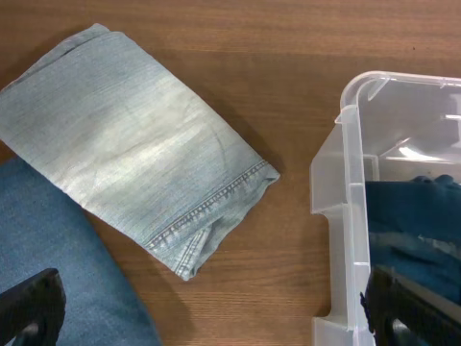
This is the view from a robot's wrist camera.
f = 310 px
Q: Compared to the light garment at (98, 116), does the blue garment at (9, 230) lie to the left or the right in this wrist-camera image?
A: left
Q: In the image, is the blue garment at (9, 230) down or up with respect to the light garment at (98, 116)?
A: down
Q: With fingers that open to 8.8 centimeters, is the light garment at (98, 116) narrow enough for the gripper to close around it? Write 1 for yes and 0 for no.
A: 0
